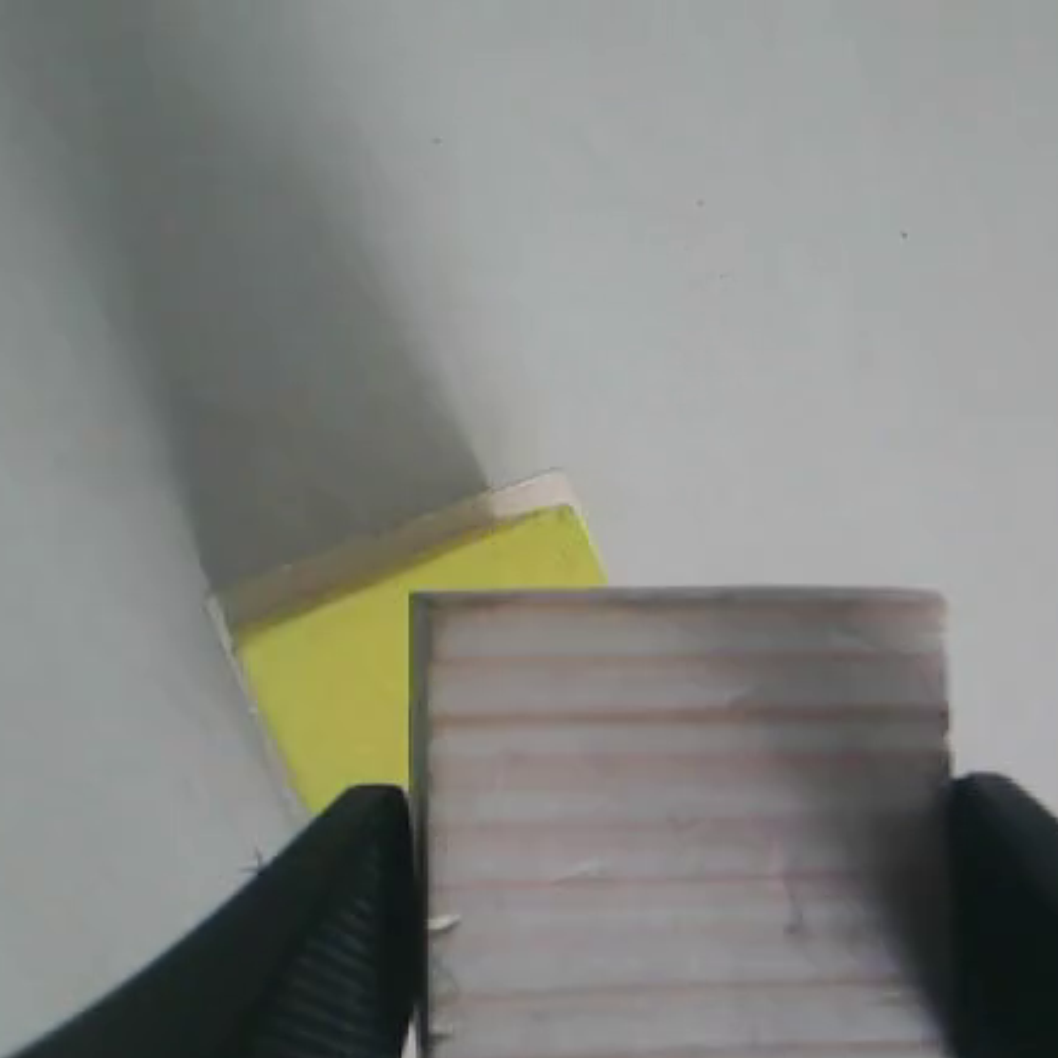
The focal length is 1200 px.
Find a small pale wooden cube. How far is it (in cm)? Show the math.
Pixel: (679, 789)
Opposite edges: (429, 874), (942, 859)
Apparent span = √((942 - 429)² + (874 - 859)²) = 513 px
Real span ≈ 4.6 cm
Distance from the camera = focal length · real span / apparent span = 1200 · 4.6 / 513 = 10.8 cm
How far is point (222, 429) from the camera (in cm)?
32.1
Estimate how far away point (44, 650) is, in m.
0.306
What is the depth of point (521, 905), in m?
0.104
